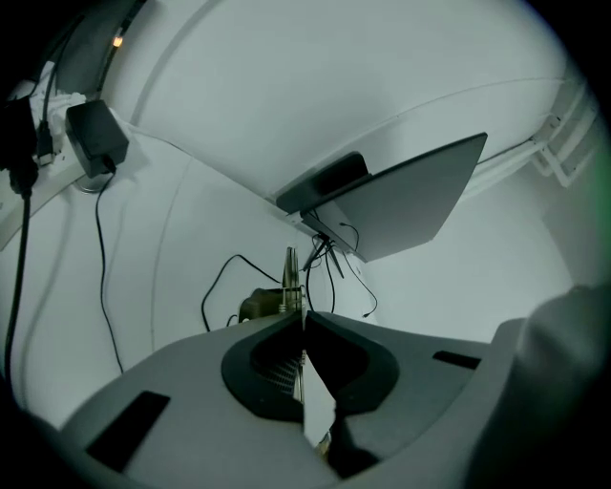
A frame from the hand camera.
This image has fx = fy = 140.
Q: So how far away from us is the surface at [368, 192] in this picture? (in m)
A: It's 0.223 metres away.
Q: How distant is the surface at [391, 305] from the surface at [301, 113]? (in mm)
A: That's roughly 1209 millimetres.
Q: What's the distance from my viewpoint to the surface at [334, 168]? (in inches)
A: 11.3 inches or so.
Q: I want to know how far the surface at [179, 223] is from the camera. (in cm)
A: 16.2 centimetres, roughly.
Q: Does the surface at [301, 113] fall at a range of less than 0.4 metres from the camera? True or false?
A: true
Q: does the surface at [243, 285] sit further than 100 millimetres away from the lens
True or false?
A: true
